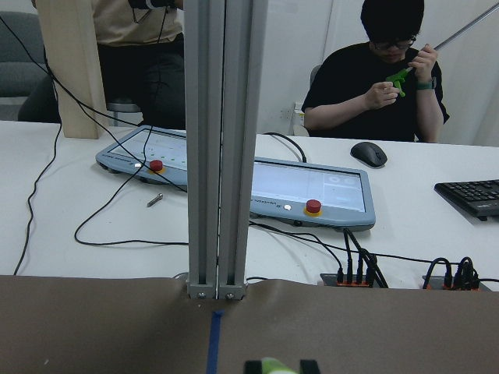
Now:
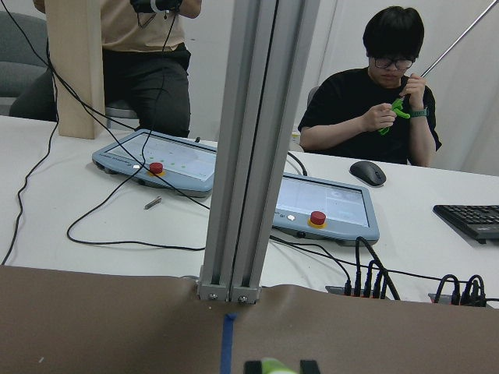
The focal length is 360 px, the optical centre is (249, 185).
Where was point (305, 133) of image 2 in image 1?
[308, 114]
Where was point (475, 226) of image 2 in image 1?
[476, 203]
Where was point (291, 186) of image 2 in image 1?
[288, 174]
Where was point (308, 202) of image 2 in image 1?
[305, 190]
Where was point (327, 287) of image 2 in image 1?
[321, 275]
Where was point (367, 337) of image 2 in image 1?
[349, 327]
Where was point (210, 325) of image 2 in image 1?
[199, 322]
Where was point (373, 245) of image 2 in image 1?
[370, 230]
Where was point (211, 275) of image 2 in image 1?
[198, 275]
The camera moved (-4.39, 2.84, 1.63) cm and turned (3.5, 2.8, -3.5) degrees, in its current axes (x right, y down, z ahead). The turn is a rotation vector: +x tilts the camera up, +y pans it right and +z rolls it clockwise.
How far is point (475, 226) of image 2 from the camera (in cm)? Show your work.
In image 1: (476, 203)
Lens distortion: small
With the camera's turn undone = (476, 203) rotated by (-3.5, -2.8, 3.5) degrees = (451, 237)
Shift in x = 451 − 475 = -24 px
Pixels from centre = 451 − 249 = 202 px
Depth = (focal length × move right − pixels from centre × move ahead) ÷ shift = (360 × (-4.39) − 202 × 1.63) ÷ (-24) = (-1580.4 − 329.26) ÷ (-24) = -1909.66 ÷ (-24) = 79.6 cm
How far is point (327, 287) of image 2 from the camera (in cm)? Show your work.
In image 1: (321, 275)
Lens distortion: small
With the camera's turn undone = (321, 275) rotated by (-3.5, -2.8, 3.5) degrees = (298, 302)
Shift in x = 298 − 327 = -29 px
Pixels from centre = 298 − 249 = 49 px
Depth = (focal length × move right − pixels from centre × move ahead) ÷ shift = (360 × (-4.39) − 49 × 1.63) ÷ (-29) = (-1580.4 − 79.87) ÷ (-29) = -1660.27 ÷ (-29) = 57.3 cm
